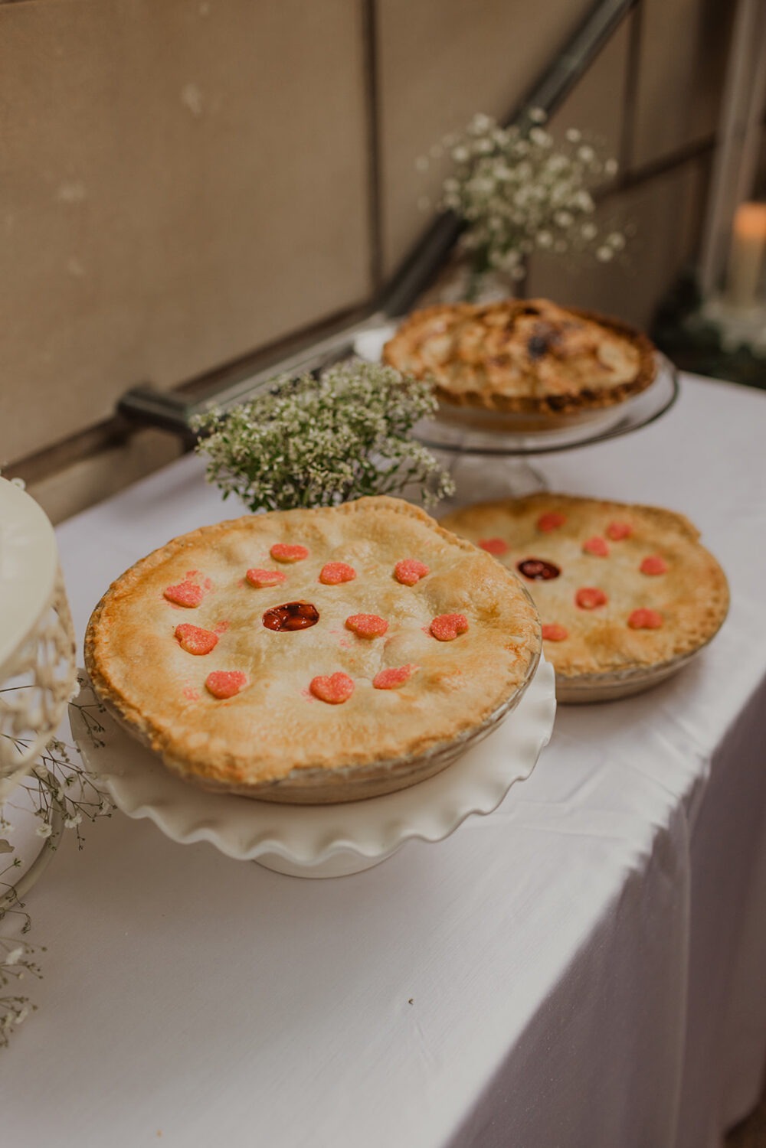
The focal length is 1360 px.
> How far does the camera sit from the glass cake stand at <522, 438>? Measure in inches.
Around 43.9 inches.
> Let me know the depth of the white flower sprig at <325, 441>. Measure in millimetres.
About 931 millimetres from the camera.
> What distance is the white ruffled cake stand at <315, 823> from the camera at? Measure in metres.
Around 0.741 metres.
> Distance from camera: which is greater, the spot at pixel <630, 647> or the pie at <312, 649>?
The spot at pixel <630, 647> is the farther one.
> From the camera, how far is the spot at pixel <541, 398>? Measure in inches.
Looks like 41.8 inches.
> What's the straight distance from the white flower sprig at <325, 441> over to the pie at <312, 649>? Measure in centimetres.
About 19.0 centimetres, straight-line.
